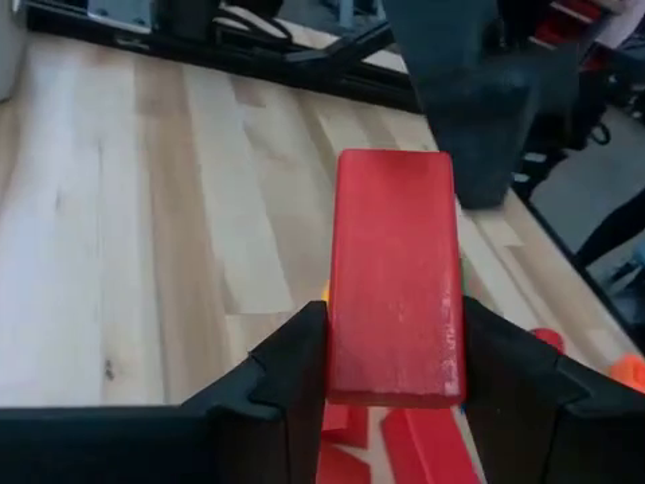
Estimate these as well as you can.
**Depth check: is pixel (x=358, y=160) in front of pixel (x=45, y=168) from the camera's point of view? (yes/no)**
Yes.

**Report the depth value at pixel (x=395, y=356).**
8.7 cm.

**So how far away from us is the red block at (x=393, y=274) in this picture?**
9.6 cm.

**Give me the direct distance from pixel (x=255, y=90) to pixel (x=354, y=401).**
40.9 cm.

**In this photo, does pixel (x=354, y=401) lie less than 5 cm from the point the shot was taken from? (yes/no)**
No.

